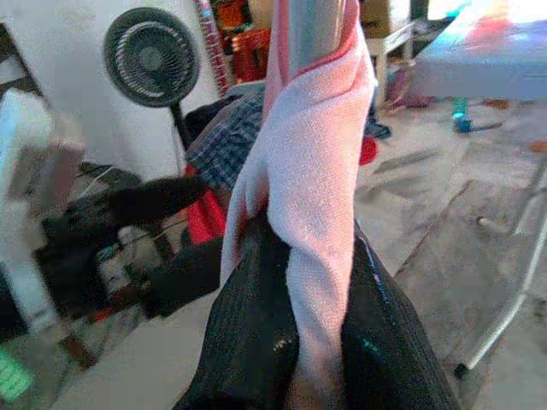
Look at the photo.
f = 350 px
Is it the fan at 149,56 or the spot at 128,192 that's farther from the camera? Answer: fan at 149,56
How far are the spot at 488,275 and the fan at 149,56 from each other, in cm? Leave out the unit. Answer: 111.7
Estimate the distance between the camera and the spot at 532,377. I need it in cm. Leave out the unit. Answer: 78.5
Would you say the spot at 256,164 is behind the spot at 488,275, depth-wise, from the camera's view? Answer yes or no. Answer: No
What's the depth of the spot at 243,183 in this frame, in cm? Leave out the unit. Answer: 8.2
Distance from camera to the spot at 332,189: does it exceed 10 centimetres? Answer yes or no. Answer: No
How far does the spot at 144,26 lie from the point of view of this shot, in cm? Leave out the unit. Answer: 86.1
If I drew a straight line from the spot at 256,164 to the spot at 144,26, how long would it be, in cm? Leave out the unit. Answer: 95.3
